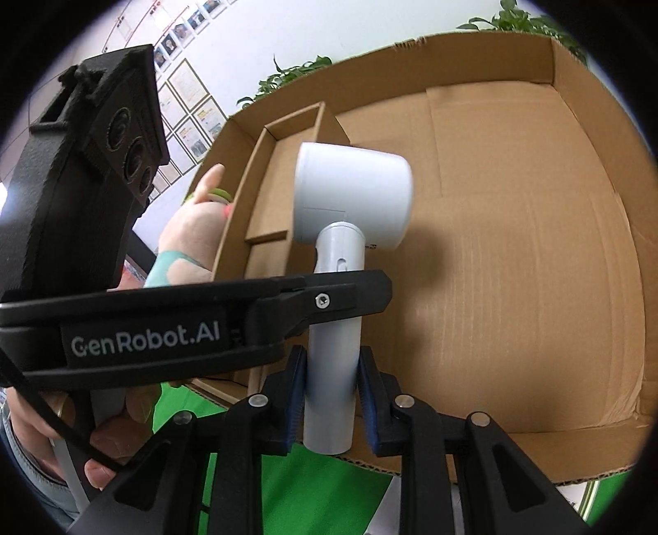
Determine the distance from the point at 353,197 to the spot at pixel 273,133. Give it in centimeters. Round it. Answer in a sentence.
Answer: The direct distance between the point at 353,197 and the spot at pixel 273,133 works out to 19 centimeters.
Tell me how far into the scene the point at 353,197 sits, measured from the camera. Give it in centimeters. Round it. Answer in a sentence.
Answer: The point at 353,197 is at a depth of 11 centimeters.
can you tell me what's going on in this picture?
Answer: a black gripper is holding a white hammer-shaped device in front of an open cardboard box, with a plush toy, a person's hand and some plants around it.
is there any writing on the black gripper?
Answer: yes, it says genrobot.ai
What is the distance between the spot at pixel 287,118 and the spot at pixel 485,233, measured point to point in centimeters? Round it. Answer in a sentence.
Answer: The distance from the spot at pixel 287,118 to the spot at pixel 485,233 is 21 centimeters.
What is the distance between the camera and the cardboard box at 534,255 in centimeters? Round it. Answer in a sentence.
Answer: The image puts the cardboard box at 534,255 at a depth of 13 centimeters.
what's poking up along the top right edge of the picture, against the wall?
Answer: a green leafy plant
